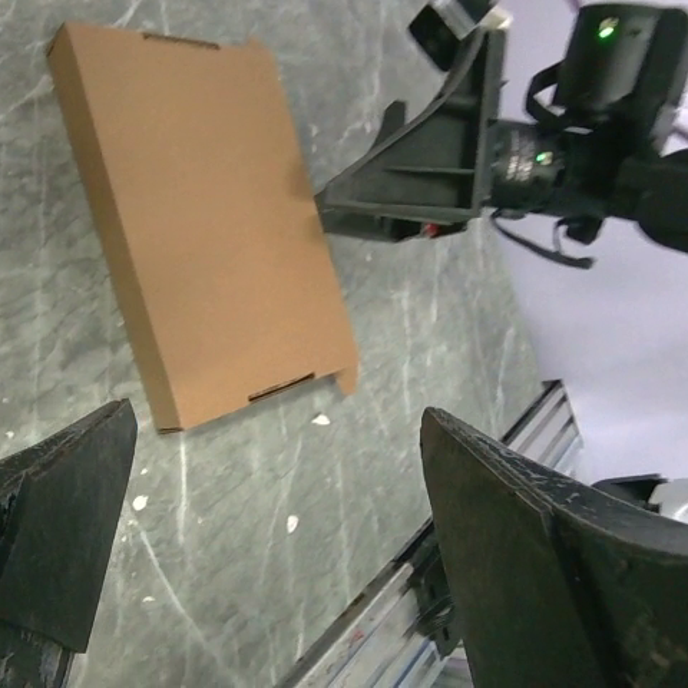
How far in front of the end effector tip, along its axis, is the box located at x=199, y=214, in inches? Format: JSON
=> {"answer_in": 6.3}
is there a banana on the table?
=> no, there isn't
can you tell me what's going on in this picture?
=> a flat brown cardboard box sits on a worn grey-green surface, with a black robot gripper right by its edge and another gripper's dark fingers in the foreground.
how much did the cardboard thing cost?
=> can't tell from a photo
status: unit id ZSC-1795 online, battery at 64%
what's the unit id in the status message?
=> ZSC-1795
